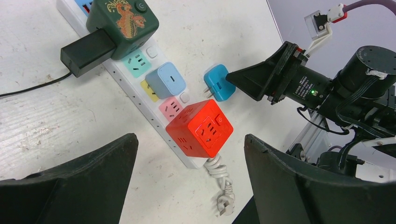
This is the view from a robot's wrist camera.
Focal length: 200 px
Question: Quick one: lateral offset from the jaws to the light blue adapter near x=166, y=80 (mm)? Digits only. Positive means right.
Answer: -35

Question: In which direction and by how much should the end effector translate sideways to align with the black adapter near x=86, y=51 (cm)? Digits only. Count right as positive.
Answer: -11.0

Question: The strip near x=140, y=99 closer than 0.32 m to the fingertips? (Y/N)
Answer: Y

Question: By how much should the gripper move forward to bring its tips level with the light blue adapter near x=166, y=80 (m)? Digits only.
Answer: 0.112

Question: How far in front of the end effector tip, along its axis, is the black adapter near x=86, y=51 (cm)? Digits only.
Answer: 9.7

